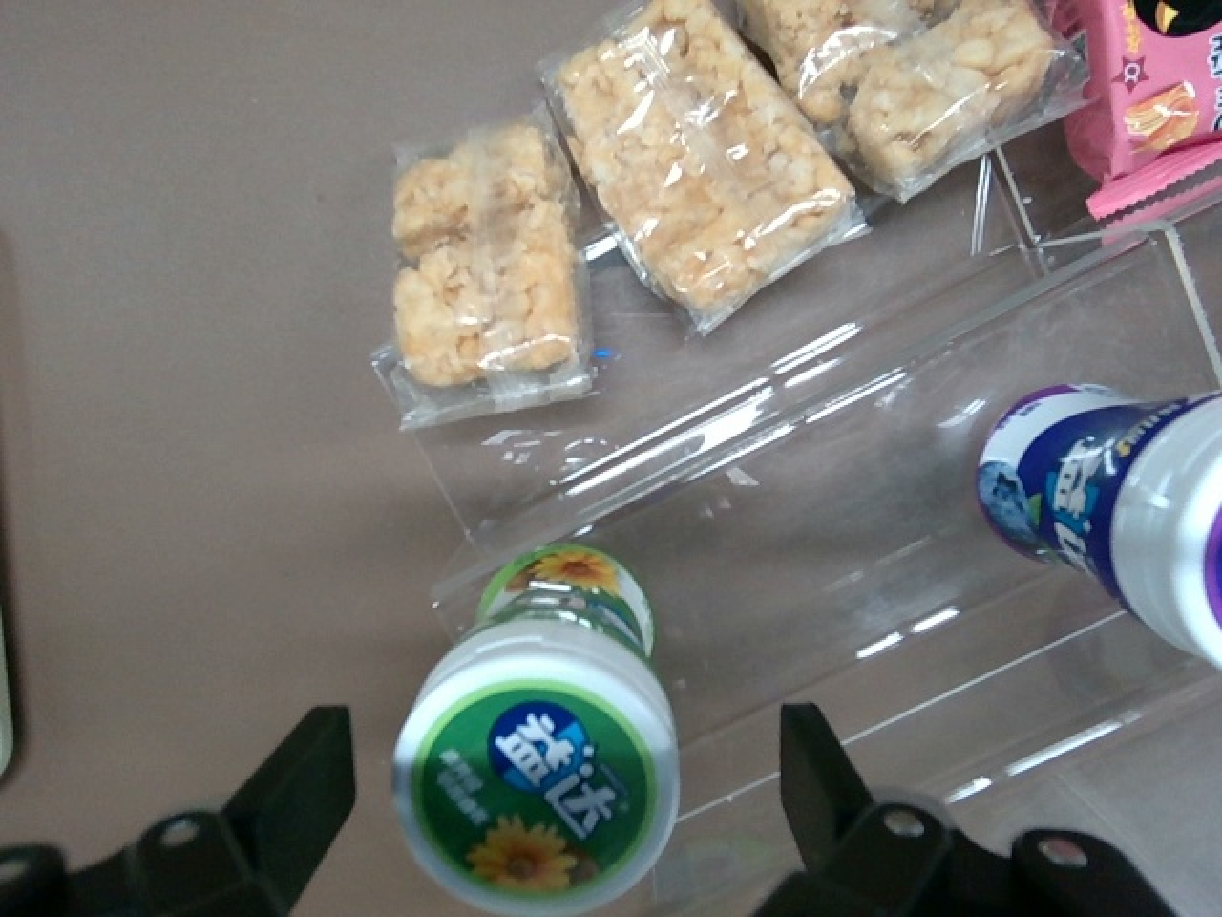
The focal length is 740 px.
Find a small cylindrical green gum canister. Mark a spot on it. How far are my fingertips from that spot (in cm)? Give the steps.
Where the fingertips would meet: pixel (573, 712), depth ~ 15.5 cm
Small cylindrical green gum canister: pixel (537, 753), depth ~ 13.4 cm
Forward = object depth - fingertip depth = 13.4 - 15.5 = -2.1 cm
Right of the fingertips ~ -0.5 cm
Down from the fingertips ~ 0.0 cm
Total distance = sqrt(forward**2 + right**2 + down**2) = sqrt((-2.1)**2 + (-0.5)**2 + 0.0**2) = 2.2 cm
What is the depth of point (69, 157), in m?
0.291
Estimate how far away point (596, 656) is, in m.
0.138
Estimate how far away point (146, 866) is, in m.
0.090
